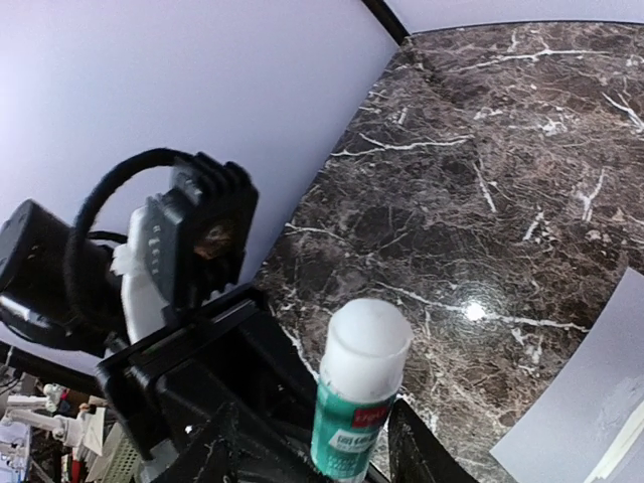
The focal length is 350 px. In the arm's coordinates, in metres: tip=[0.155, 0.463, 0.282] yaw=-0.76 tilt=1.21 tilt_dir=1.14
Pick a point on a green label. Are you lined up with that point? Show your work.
Green label: at (347, 427)
Spot straight below the gripper: (317, 417)
Error right in the picture ~ 0.009 m
Error up in the picture ~ -0.004 m
Picture right, in the arm's axes = (cos(yaw), sin(yaw)) = (cos(-0.76), sin(-0.76)) = (0.725, -0.689)
Picture up, in the arm's axes = (-sin(yaw), cos(yaw)) = (0.689, 0.725)
Move = error right * picture right + error up * picture up = 0.009 * (0.725, -0.689) + (-0.004) * (0.689, 0.725) = (0.004, -0.009) m
Target = tip + move = (0.155, 0.463) + (0.004, -0.009) = (0.159, 0.454) m
Distance to move = sqrt(0.004**2 + (-0.009)**2) = 0.010 m
Lined up (within 0.02 m)? 0.010 < 0.02, so yes
